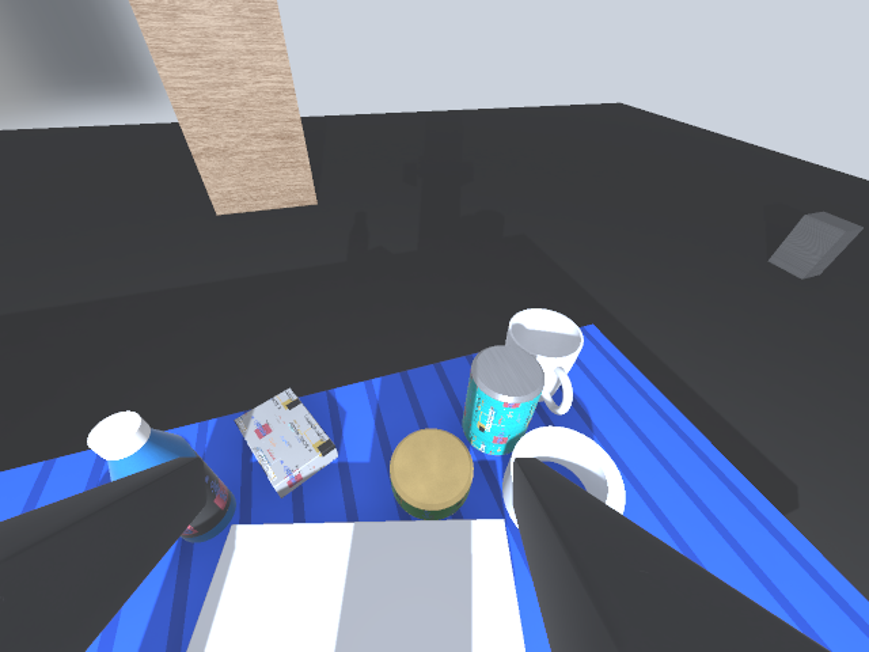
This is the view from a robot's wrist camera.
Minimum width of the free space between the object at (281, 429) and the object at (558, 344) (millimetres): 223
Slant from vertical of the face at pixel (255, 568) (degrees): 90
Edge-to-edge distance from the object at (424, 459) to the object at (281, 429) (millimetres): 63
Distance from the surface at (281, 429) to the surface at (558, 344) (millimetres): 353
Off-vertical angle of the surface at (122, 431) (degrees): 90
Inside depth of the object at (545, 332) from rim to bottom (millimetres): 83
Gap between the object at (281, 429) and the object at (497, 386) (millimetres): 145
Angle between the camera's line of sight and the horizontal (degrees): 43
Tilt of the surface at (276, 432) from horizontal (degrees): 0
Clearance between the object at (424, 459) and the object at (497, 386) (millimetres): 18
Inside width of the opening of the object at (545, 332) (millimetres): 82
